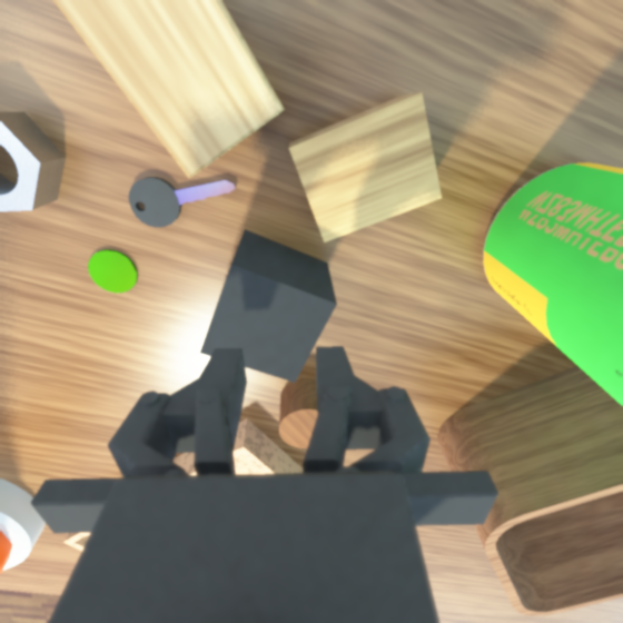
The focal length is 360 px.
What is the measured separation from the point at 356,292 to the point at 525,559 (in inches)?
8.75

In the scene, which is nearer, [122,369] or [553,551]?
[122,369]

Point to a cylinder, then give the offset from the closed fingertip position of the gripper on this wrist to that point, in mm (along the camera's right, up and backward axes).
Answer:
[298,412], offset (4, -33, -63)

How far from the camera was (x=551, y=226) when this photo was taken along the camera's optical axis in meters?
0.126

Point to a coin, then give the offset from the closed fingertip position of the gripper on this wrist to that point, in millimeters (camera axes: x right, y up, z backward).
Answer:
[112,270], offset (-80, 36, -45)

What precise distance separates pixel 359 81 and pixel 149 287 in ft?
0.413

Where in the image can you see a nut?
(31, 164)

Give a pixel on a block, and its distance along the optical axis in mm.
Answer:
(368, 166), 130 mm

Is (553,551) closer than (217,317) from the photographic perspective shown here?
No

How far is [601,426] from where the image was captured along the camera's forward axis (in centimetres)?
17.7

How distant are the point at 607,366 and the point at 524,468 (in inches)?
3.97

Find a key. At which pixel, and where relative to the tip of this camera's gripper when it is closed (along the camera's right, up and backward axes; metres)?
[169, 198], offset (-0.048, 0.064, -0.029)

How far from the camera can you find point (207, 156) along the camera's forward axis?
0.114 meters

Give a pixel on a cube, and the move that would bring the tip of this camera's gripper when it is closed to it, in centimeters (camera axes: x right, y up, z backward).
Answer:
[272, 307], offset (-0.4, 1.9, -1.4)

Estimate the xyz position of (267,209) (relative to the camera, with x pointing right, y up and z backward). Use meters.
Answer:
(-0.019, 0.044, -0.155)

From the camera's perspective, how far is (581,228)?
115mm

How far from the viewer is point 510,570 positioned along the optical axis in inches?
9.14

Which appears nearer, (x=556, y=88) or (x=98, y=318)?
(x=556, y=88)

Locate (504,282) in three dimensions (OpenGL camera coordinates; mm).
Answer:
(81, 12, -151)

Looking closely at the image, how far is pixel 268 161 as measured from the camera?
0.146 metres

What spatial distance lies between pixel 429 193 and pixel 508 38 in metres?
0.060

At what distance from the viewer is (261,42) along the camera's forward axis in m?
0.126

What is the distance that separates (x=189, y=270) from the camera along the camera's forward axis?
0.550 feet
